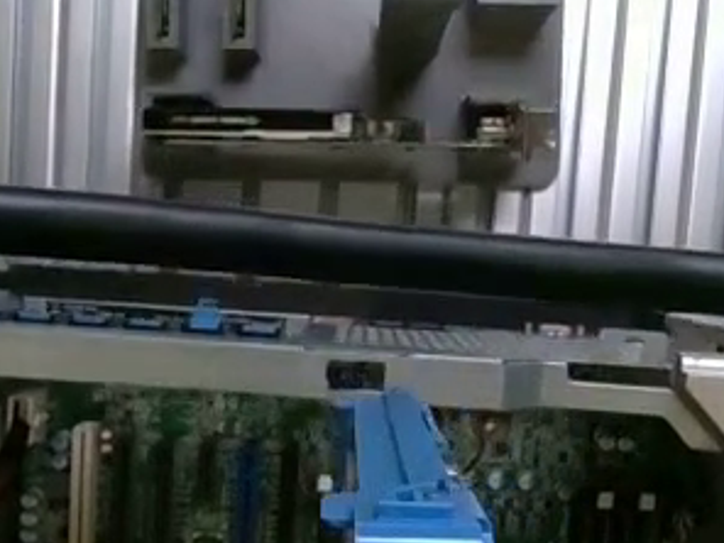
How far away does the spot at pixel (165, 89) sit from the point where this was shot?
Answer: 18.8 inches
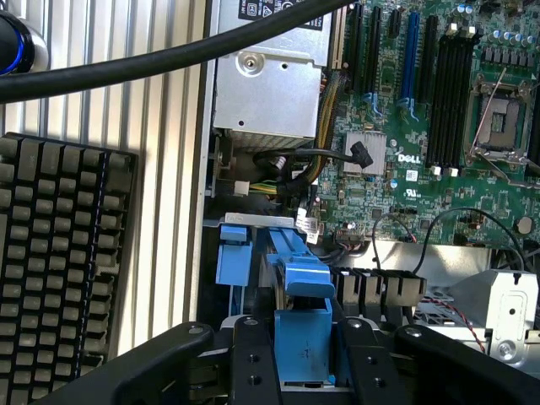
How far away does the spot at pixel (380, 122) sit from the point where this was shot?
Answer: 13.8 inches
